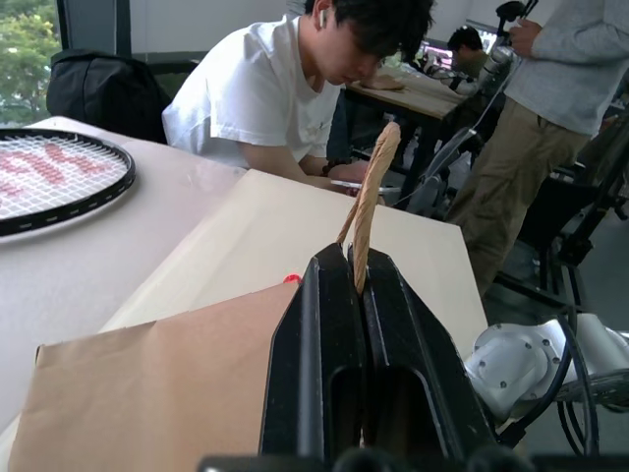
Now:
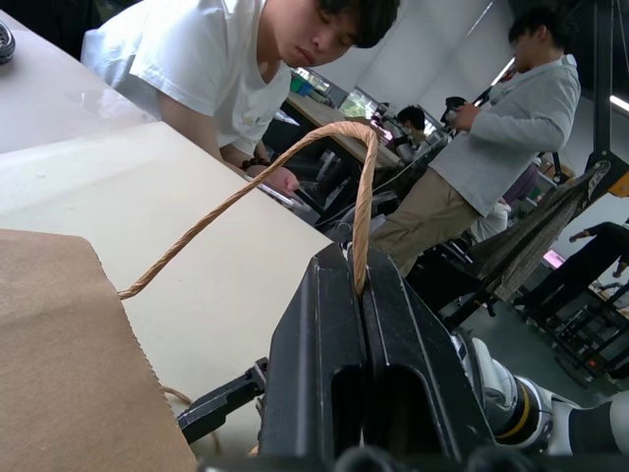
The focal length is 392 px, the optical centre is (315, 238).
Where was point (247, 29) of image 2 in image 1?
[289, 57]
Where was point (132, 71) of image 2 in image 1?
[212, 134]
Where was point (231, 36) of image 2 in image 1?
[277, 69]
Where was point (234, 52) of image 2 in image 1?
[284, 80]
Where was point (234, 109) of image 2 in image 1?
[299, 127]
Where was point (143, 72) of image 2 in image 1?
[221, 131]
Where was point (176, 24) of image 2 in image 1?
[231, 81]
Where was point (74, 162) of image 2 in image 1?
[211, 240]
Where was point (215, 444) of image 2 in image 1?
hidden
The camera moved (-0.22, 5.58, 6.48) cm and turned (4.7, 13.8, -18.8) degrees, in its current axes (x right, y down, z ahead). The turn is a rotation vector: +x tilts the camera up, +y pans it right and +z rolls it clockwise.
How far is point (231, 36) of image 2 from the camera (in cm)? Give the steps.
Same point in image 1: (277, 69)
Lens distortion: small
Without the rotation = (277, 69) rotated by (-4.7, -13.8, 18.8) degrees = (235, 82)
Parallax in y = 82 - 36 = 46 px
Pixels from centre = 82 - 238 = -156 px
Depth = (focal length · move down - pixels from centre · move ahead) / parallax = (392 · 5.58 - (-156) · 6.48) / 46 = (2187.36 - (-1010.88)) / 46 = 3198.24 / 46 = 69.5 cm
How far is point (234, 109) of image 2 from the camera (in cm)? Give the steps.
Same point in image 1: (299, 127)
Lens distortion: small
Without the rotation = (299, 127) rotated by (-4.7, -13.8, 18.8) degrees = (237, 143)
Parallax in y = 143 - 109 = 34 px
Pixels from centre = 143 - 238 = -95 px
Depth = (focal length · move down - pixels from centre · move ahead) / parallax = (392 · 5.58 - (-95) · 6.48) / 34 = (2187.36 - (-615.6)) / 34 = 2802.96 / 34 = 82.4 cm
